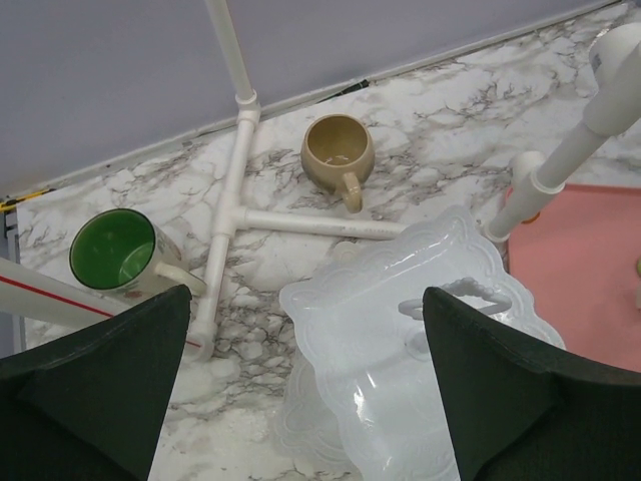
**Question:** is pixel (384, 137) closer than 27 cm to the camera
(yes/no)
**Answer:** No

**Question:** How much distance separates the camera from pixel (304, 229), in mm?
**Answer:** I'd say 548 mm.

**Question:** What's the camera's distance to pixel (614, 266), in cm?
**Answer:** Its depth is about 52.0 cm.

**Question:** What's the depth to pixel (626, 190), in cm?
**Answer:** 55.4 cm or so.

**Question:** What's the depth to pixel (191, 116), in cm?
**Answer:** It's about 62.1 cm away.

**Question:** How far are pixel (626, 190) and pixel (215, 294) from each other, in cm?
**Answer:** Looks like 59.2 cm.

